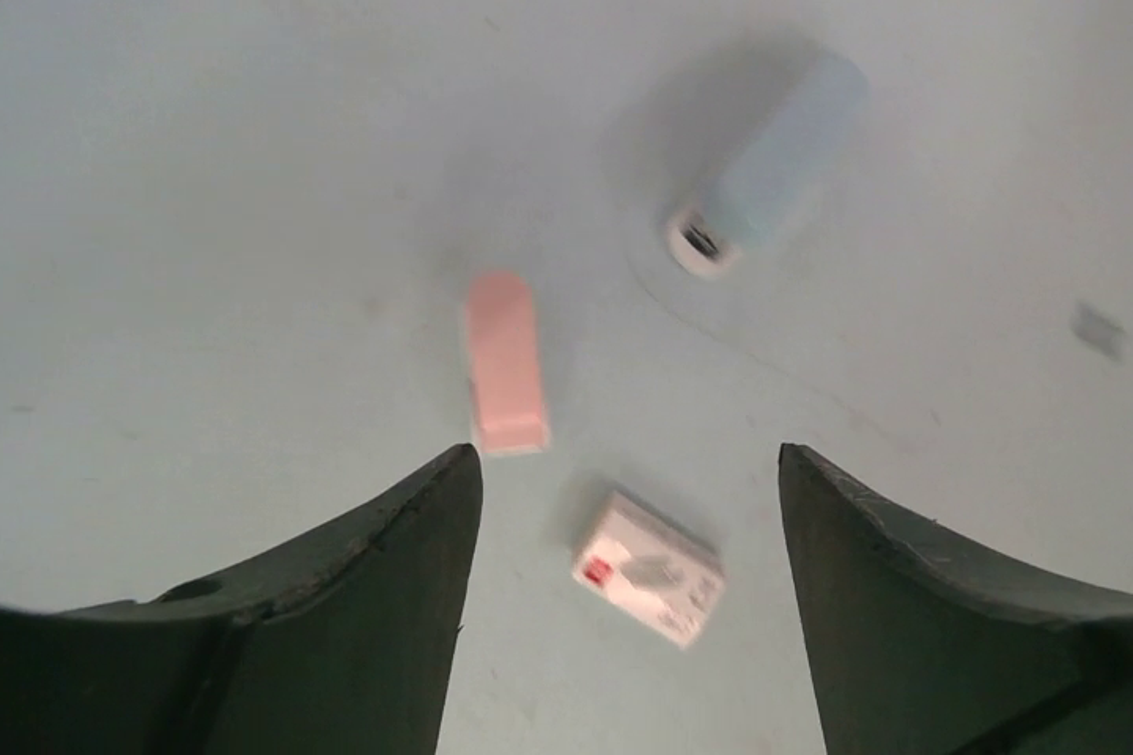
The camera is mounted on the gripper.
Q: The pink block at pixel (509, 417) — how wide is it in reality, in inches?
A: 0.9 in
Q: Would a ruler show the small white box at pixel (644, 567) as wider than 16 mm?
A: yes
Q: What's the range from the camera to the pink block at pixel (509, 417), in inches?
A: 9.2 in
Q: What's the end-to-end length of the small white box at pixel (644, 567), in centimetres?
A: 5.4 cm
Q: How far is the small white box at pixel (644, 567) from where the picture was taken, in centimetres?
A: 25.1 cm
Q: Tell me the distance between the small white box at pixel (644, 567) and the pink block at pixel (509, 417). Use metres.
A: 0.075 m
